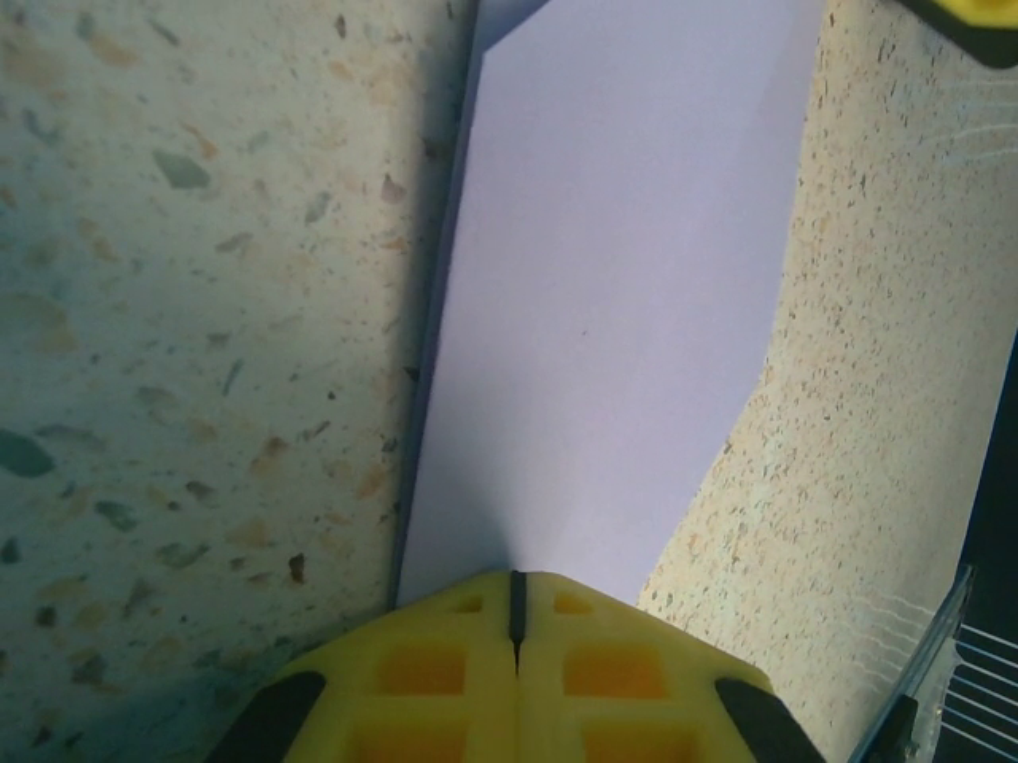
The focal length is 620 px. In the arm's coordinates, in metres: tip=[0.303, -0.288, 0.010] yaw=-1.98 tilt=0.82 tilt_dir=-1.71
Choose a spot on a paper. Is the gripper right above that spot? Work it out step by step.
Paper: at (621, 318)
Going straight down, the gripper lands at: (503, 599)
Gap right in the picture: about 0.025 m
Gap up in the picture: about 0.040 m
Picture right, in the arm's axes = (cos(yaw), sin(yaw)) = (cos(-1.98), sin(-1.98)) = (-0.398, -0.917)
Picture up, in the arm's axes = (-sin(yaw), cos(yaw)) = (0.917, -0.398)
Move = gap right * picture right + gap up * picture up = 0.025 * (-0.398, -0.917) + 0.040 * (0.917, -0.398) = (0.027, -0.039) m
Target = tip + move = (0.303, -0.288) + (0.027, -0.039) = (0.330, -0.327) m
Length of the move = sqrt(0.027^2 + (-0.039)^2) = 0.047 m
Lined up (within 0.02 m)? 0.047 >= 0.02, so no
